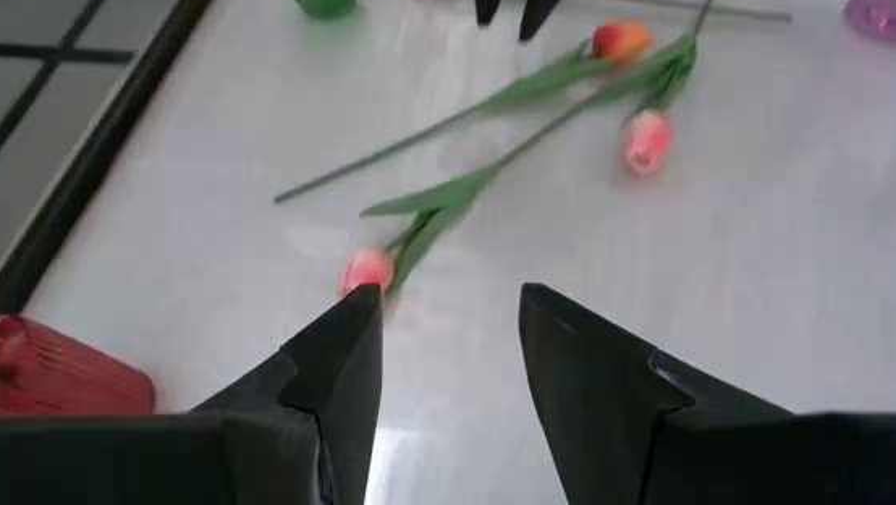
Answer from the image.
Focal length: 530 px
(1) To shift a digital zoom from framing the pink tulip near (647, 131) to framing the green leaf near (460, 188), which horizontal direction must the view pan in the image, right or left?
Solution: left
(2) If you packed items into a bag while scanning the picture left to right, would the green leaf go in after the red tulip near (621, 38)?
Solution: no
